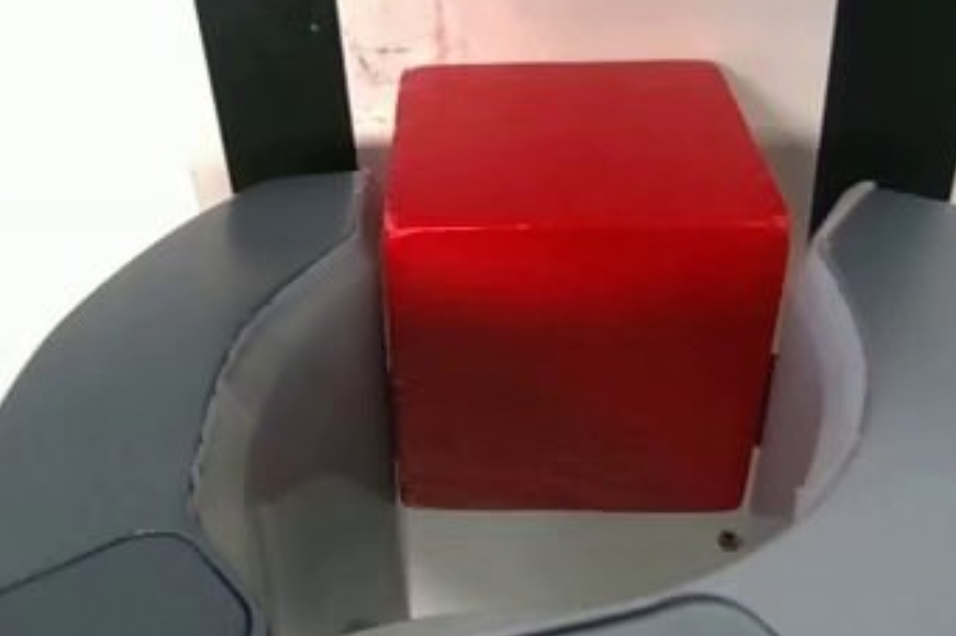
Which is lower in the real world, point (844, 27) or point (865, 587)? point (844, 27)
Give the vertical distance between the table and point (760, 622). ~9.1 centimeters
